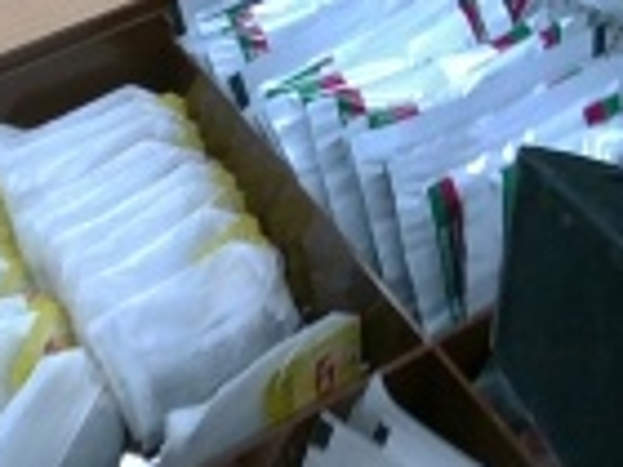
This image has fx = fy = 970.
viewer distance to the white sachets at (131, 286): 244 millimetres
the red-and-green-striped packets at (478, 51) camera depth: 277 millimetres
range the white sachets at (131, 286) to the point at (126, 313): 7 millimetres
the point at (438, 2) z-depth: 294 millimetres
the point at (438, 2) distance from the red-and-green-striped packets at (478, 51): 26 millimetres
less depth (the point at (220, 206) vs the point at (607, 406)): The point at (607, 406)
